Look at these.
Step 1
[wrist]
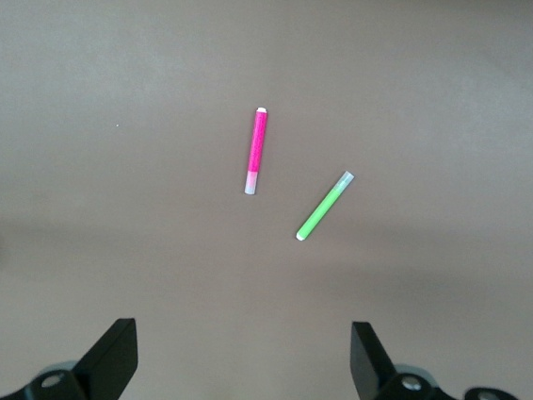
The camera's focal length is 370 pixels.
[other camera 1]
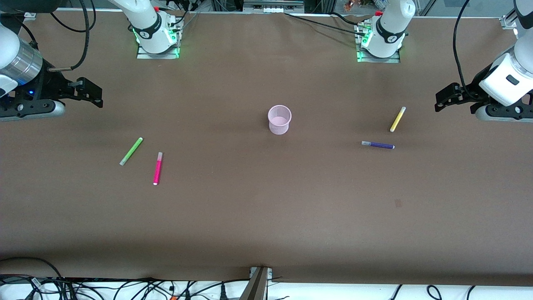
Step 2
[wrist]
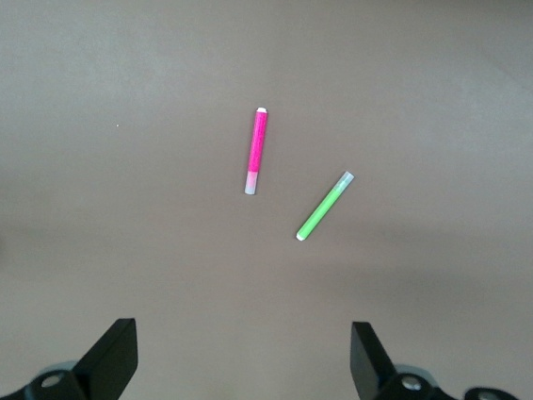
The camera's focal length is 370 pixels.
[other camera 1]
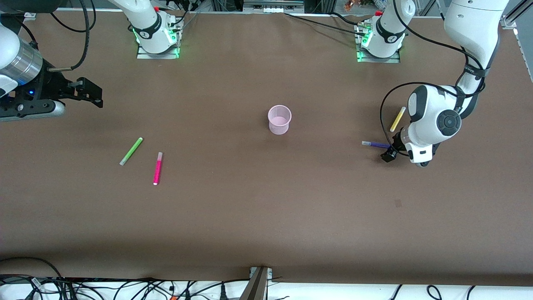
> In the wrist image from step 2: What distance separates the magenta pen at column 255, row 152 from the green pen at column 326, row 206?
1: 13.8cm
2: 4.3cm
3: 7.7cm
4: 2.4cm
1
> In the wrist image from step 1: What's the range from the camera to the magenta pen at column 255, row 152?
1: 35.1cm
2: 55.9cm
2
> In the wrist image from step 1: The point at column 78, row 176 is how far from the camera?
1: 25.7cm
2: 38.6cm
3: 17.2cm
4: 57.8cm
4
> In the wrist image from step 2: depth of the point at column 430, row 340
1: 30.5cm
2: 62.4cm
2
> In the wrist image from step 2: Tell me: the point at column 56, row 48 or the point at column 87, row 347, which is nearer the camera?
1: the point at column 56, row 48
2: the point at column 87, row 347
1
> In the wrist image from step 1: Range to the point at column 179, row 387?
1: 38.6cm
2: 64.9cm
2
